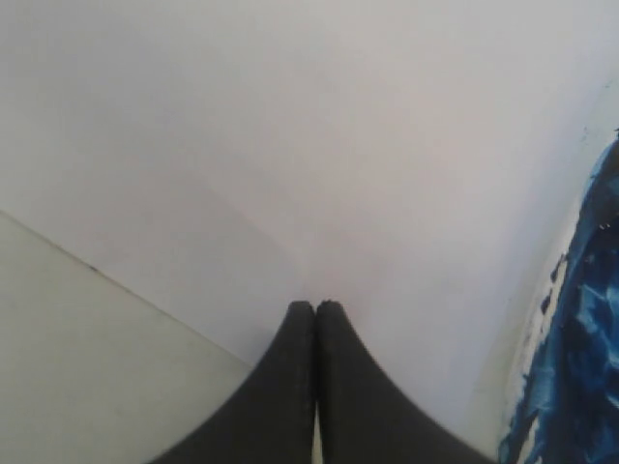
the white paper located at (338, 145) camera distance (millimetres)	142
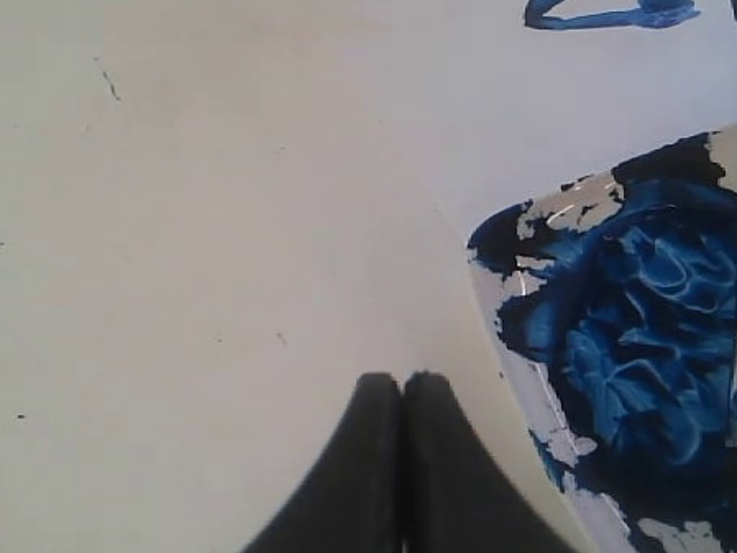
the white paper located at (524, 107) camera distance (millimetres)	464
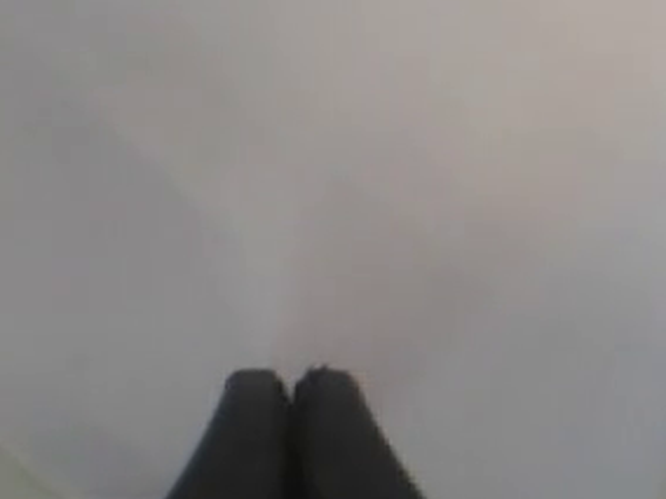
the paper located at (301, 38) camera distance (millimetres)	140
